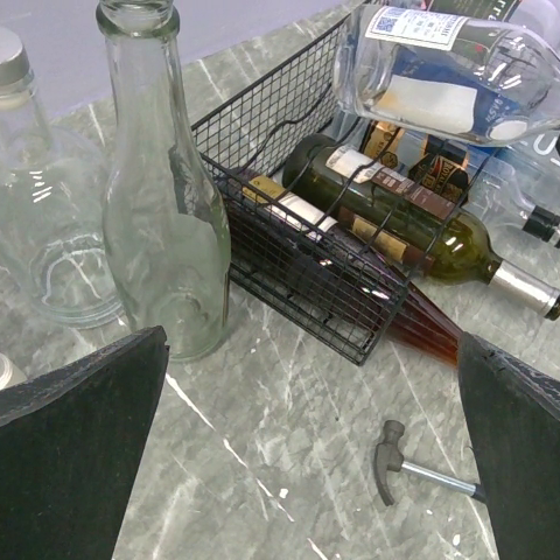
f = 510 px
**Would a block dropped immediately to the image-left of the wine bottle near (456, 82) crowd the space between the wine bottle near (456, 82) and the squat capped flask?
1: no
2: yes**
2

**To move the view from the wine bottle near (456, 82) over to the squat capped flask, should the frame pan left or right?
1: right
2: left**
2

